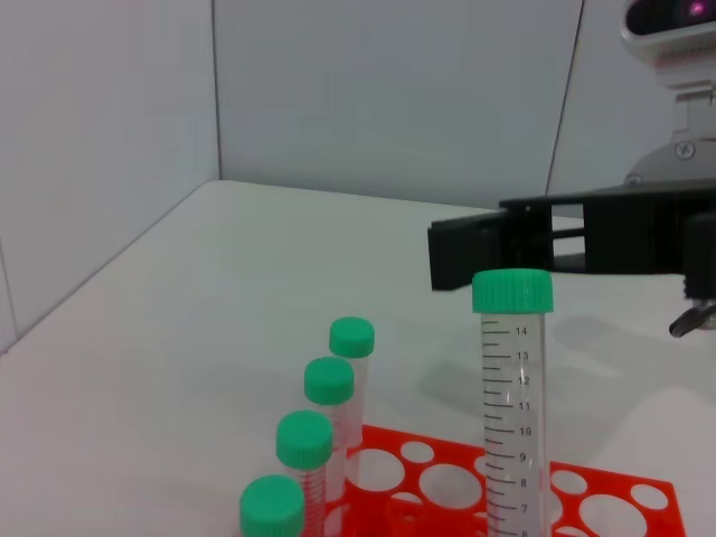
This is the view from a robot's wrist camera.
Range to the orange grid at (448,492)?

317 mm.

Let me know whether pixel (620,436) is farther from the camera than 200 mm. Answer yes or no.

Yes.

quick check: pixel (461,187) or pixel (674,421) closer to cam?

Pixel (674,421).

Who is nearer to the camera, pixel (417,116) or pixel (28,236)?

Pixel (28,236).

